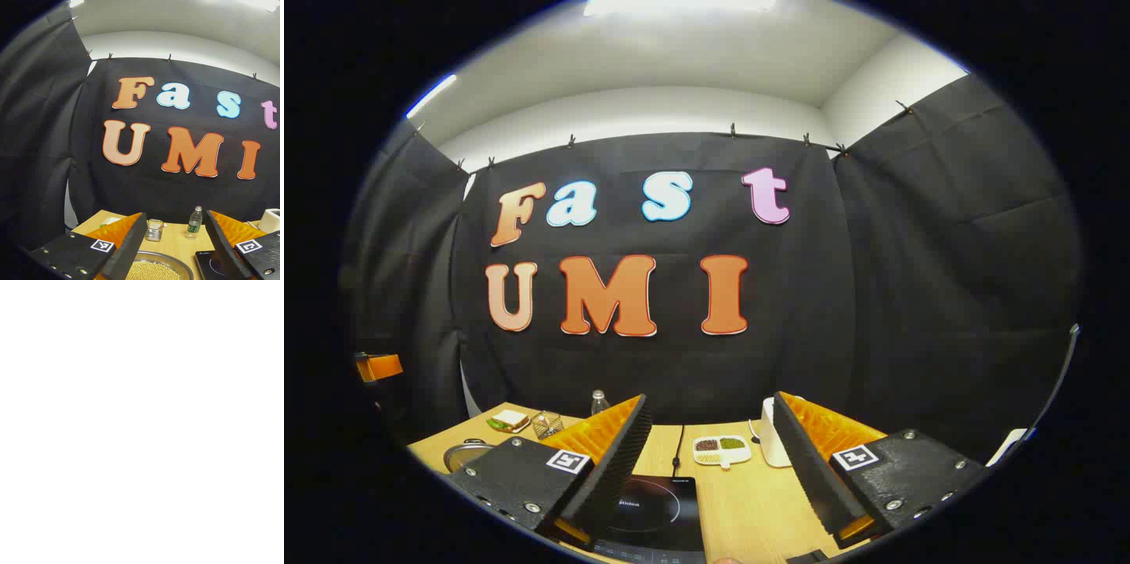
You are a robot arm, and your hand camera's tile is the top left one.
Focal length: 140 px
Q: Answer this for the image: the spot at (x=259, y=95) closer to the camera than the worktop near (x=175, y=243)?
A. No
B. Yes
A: A
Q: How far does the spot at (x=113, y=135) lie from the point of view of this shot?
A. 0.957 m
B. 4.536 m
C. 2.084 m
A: A
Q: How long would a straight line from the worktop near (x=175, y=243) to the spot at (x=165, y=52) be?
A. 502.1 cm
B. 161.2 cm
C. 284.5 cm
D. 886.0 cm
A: B
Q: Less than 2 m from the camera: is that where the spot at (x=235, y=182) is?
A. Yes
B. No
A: A
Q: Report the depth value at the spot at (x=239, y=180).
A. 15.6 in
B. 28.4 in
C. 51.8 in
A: B
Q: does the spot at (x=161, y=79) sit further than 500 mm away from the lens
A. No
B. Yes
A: B
